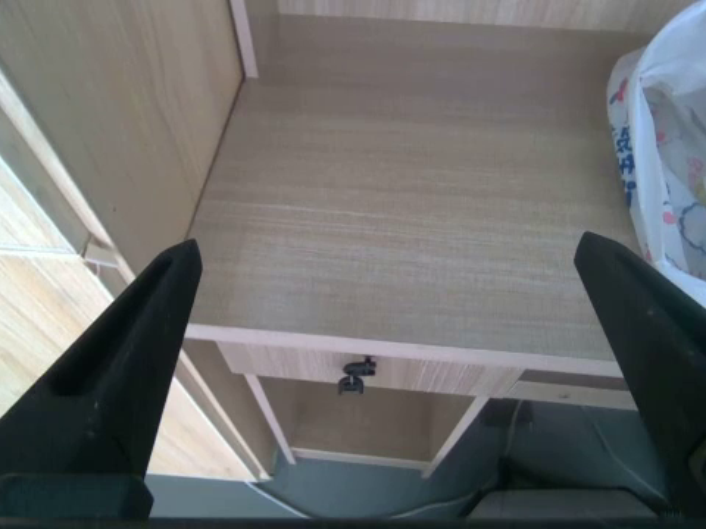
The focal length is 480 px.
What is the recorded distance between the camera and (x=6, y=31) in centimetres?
20.3

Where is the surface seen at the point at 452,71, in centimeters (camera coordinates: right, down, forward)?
(11.5, -22.4, 56.9)

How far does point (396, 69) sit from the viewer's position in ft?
1.862

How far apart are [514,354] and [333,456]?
0.632 metres

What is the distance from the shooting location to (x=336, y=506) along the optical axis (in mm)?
932

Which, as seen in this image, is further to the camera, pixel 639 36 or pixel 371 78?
pixel 639 36

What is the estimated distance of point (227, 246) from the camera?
0.417 metres

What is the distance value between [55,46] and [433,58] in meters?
0.446

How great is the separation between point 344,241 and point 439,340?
0.118 m

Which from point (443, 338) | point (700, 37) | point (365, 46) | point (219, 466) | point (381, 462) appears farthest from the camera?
point (381, 462)

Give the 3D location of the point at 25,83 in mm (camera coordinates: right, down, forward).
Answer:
(-149, -83, 216)

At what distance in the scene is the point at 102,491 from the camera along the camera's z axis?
0.065 m

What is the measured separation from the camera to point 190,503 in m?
0.919

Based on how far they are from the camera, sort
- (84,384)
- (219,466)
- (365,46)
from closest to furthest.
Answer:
1. (84,384)
2. (365,46)
3. (219,466)

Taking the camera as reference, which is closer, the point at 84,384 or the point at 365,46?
the point at 84,384

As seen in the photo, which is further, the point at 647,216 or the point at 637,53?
the point at 637,53

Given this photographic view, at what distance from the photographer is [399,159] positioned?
19.07 inches

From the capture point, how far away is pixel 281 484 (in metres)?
0.941

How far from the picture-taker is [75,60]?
25.2 centimetres

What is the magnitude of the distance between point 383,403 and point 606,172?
1.946ft

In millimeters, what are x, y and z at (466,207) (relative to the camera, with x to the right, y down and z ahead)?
(105, -51, 450)

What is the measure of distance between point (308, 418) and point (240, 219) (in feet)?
1.869

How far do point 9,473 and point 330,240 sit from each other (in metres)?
0.363
